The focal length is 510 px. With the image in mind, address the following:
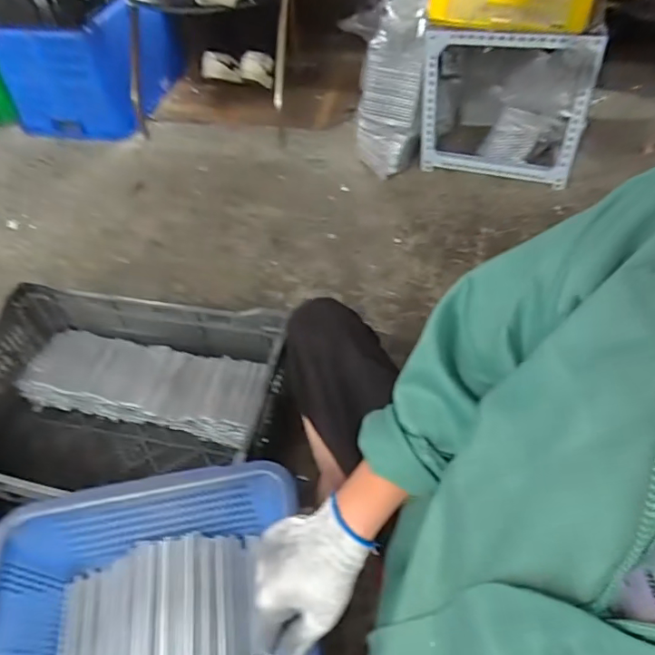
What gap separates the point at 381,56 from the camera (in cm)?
148.0

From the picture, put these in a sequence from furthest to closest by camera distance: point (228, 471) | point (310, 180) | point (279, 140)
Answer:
point (279, 140) → point (310, 180) → point (228, 471)

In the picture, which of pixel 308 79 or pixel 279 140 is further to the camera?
pixel 308 79

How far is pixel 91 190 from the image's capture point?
5.899ft

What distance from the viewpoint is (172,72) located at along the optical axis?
2.126m

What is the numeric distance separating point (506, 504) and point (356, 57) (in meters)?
2.315

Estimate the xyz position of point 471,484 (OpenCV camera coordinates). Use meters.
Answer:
(0.094, 0.103, 0.334)

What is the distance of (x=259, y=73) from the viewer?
212.8 cm

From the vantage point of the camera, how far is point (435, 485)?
42.7cm

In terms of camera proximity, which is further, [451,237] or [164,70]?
[164,70]

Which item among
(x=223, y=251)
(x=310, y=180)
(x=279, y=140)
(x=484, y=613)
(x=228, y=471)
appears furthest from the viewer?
(x=279, y=140)

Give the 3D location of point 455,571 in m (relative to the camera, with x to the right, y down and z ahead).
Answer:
(0.087, 0.165, 0.345)

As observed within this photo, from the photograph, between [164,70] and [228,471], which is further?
[164,70]

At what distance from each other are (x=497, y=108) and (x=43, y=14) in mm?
1580

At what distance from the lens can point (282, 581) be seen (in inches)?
16.29

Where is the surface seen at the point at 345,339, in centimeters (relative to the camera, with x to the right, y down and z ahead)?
(2.0, 1.4, 58.3)

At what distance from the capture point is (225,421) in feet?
3.249

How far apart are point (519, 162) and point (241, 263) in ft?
3.139

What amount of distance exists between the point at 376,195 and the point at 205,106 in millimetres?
902

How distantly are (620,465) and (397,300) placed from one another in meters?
1.102

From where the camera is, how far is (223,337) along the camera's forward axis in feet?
3.516

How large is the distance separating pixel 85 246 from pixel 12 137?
0.949 m

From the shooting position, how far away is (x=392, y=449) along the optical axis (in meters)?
0.427
